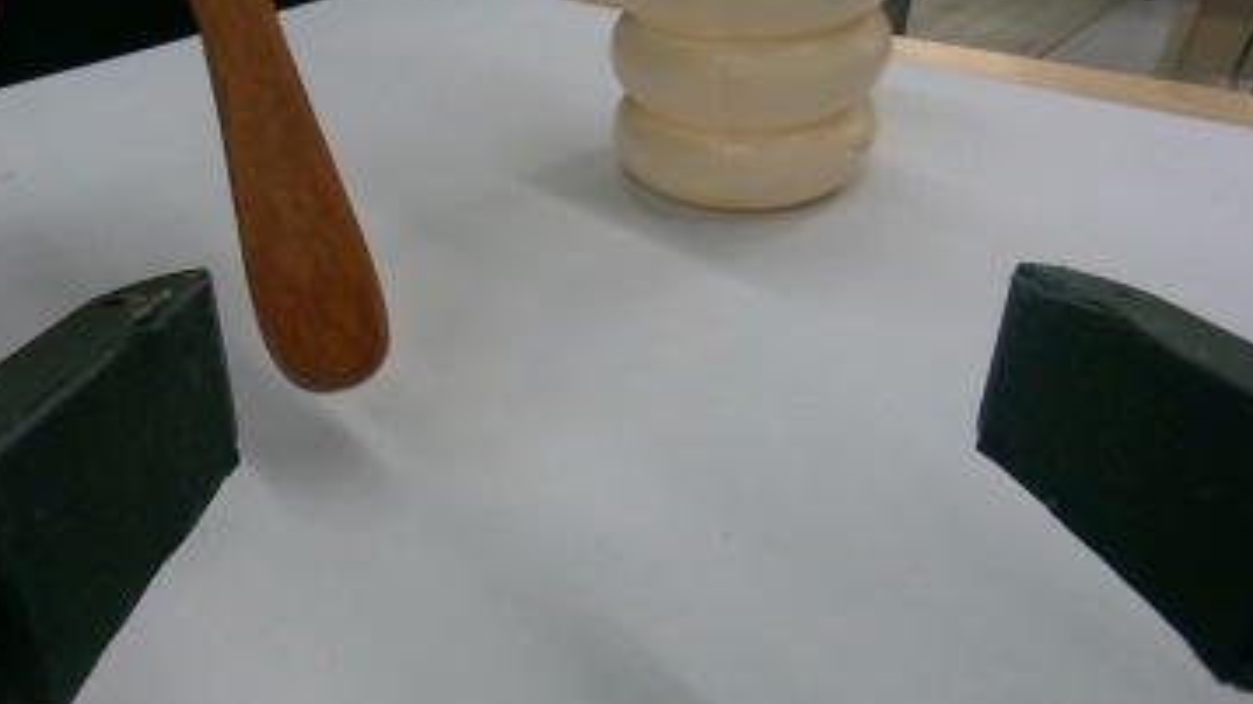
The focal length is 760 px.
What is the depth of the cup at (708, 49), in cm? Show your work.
Real size ≈ 9.8 cm
Opposite edges: (610, 49), (890, 49)
Apparent size = 890 - 610 = 280 px
Distance = focal length × real size / apparent size = 760 × 9.8 / 280 = 26.6 cm
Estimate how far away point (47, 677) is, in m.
0.060
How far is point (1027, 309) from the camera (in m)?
0.084
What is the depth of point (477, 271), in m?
0.271
